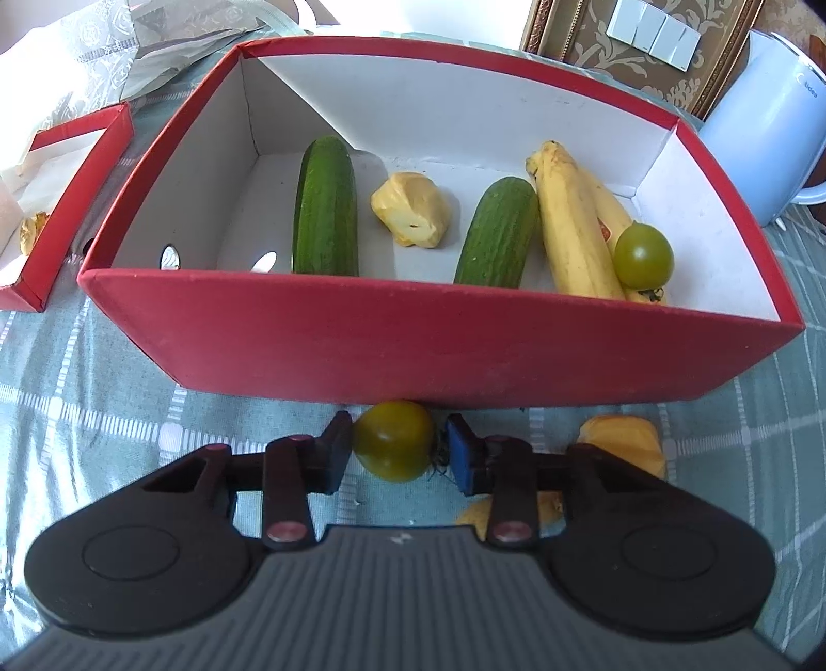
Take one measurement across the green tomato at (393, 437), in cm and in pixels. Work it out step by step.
Physical size: about 3.2 cm
Endpoints: (393, 401), (393, 482)
Size in pixels = 482 - 401 = 81 px
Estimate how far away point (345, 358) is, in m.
0.127
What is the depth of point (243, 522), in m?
0.138
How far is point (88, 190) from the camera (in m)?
0.206
